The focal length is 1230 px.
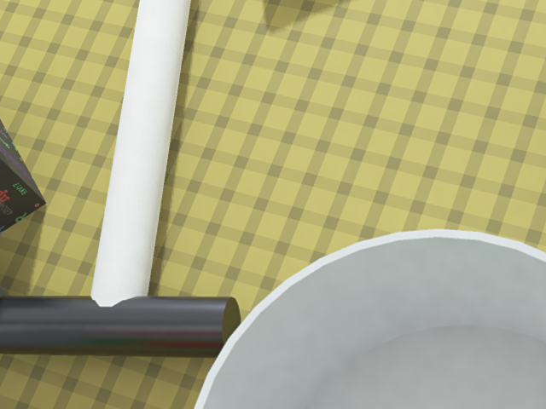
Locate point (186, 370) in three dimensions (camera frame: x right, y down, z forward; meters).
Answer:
(-0.038, 0.074, 0.548)

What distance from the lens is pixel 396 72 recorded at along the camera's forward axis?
22.93 inches

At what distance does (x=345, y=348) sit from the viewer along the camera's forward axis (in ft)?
1.68

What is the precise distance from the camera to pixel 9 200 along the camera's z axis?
58.6cm

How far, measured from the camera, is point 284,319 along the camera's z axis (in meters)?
0.46

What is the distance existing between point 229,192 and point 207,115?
0.04 metres

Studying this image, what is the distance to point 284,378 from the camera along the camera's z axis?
492 millimetres

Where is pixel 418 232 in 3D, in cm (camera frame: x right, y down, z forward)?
(5.2, 1.0, 44.2)

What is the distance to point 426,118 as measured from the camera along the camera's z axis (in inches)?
22.37

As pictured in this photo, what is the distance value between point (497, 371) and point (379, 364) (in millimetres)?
50

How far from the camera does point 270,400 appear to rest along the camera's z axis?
1.607ft

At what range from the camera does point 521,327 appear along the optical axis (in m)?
0.50

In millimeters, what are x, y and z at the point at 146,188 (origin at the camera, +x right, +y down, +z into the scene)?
(-58, -7, 567)

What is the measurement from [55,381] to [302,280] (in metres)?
0.17

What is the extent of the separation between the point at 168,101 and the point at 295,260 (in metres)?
0.10

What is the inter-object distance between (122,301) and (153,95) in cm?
10.3

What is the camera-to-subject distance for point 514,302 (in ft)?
1.58

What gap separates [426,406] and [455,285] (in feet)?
0.20
